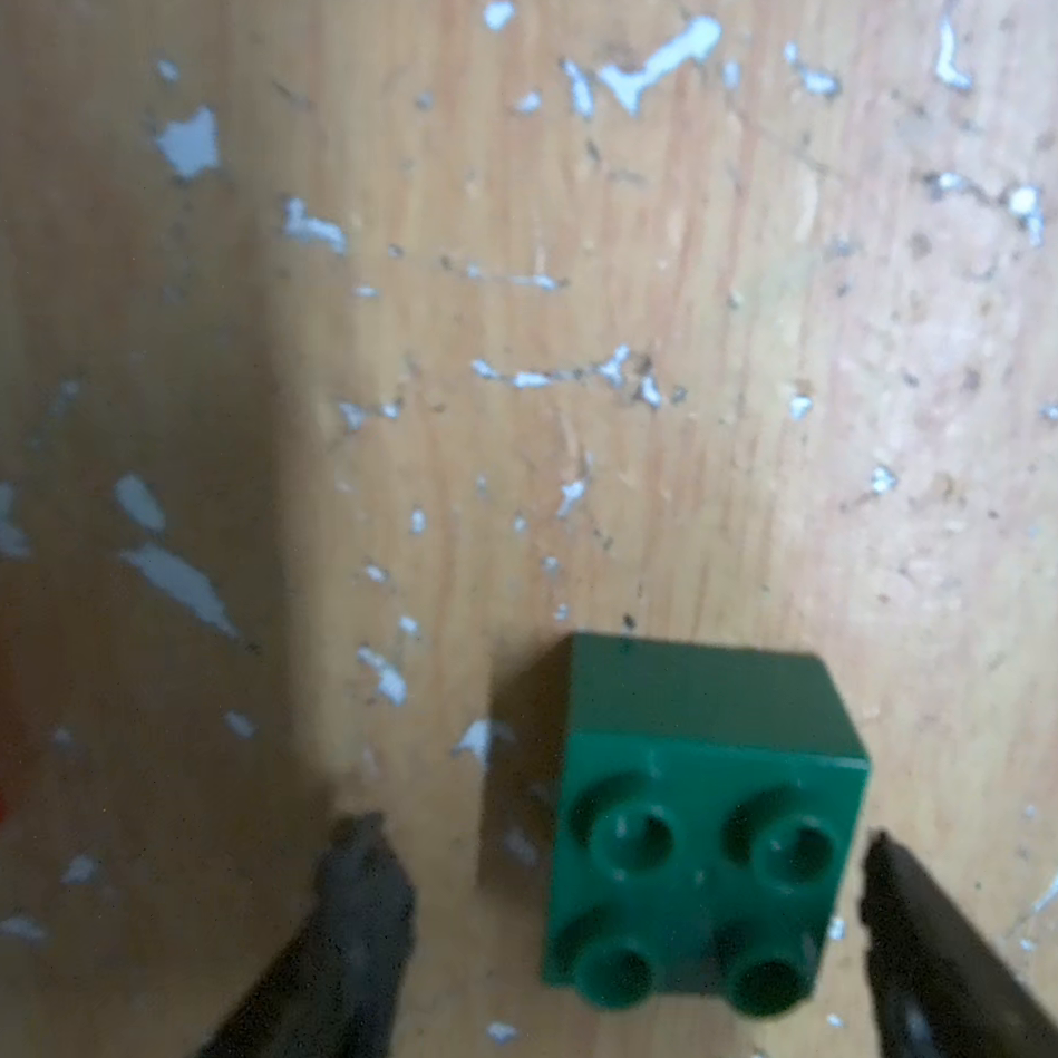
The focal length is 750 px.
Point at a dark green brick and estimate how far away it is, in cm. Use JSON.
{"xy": [716, 762], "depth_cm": 7.5}
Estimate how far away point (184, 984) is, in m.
0.105
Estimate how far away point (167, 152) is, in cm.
7.4
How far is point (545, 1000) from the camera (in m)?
0.110
